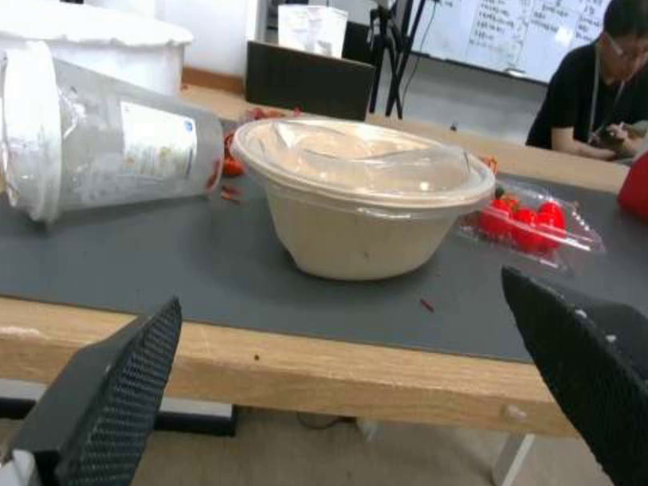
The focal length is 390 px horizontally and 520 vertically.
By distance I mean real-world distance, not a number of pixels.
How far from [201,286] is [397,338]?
131mm

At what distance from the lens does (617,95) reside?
6.000 ft

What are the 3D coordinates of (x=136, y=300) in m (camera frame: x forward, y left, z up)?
(0.230, 0.115, -0.027)

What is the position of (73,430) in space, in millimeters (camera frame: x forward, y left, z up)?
(69, 47, -26)

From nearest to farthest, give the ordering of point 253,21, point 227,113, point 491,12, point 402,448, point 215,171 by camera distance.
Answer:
point 215,171 < point 227,113 < point 253,21 < point 402,448 < point 491,12

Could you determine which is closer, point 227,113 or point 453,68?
point 227,113

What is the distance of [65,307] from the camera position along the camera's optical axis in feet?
0.71

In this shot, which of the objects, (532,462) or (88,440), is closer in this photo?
(88,440)

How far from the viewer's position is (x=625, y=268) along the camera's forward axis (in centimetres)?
40.4

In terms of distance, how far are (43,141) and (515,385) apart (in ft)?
1.02

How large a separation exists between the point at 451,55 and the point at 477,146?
2128 millimetres

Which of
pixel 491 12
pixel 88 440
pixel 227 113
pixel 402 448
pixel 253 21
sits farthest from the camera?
pixel 491 12

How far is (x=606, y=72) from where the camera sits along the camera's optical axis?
5.875 feet

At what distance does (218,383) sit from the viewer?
215 millimetres

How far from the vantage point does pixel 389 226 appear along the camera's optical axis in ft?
0.81

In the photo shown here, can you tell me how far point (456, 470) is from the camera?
1.19 m

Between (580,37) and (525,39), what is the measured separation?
39.1cm

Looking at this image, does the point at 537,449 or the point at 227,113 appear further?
the point at 537,449

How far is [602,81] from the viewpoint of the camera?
1.82m

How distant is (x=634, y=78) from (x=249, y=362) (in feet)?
7.33

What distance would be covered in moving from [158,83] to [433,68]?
2.81 m

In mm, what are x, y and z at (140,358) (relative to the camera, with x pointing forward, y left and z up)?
(93, 45, -22)

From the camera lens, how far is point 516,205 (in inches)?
15.80
